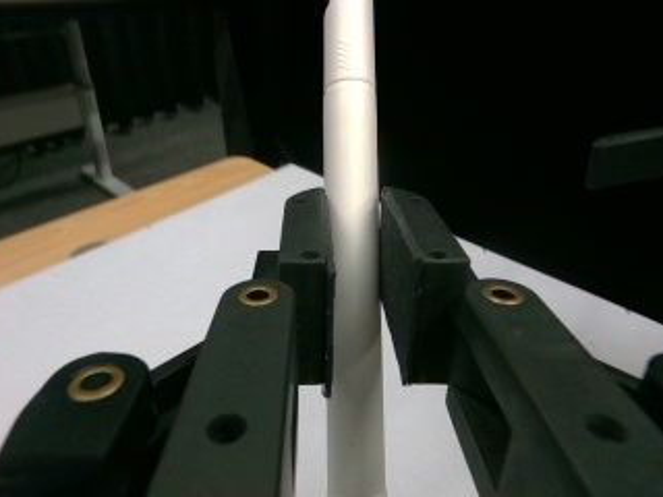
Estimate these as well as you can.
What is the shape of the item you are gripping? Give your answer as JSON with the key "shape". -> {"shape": "long thin cylinder"}
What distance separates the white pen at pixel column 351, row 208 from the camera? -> Approx. 9.4 cm.
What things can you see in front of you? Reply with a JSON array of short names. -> ["white cylindrical stick", "black gripper fingers", "white surface", "wooden edge", "light-coloured metal leg"]
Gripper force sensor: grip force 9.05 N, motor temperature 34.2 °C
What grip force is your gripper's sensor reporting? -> My gripper's sensor is reporting a grip force of 9.05 N.
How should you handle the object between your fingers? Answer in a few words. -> Grip gently and keep it upright.
